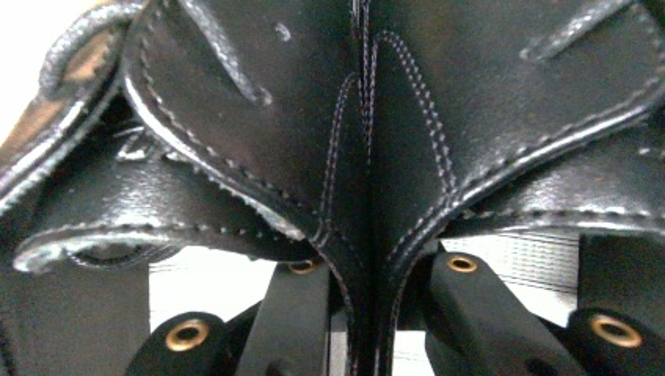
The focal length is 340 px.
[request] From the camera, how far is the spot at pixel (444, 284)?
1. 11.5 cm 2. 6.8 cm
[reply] 2
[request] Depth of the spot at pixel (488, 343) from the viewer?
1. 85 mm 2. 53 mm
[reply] 2
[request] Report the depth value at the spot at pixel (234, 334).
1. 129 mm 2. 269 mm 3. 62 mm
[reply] 3
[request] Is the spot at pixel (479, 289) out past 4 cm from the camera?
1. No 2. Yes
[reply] 2
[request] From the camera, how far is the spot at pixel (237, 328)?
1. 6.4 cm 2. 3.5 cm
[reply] 1
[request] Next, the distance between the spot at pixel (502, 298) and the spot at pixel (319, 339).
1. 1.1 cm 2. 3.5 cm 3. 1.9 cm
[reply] 2
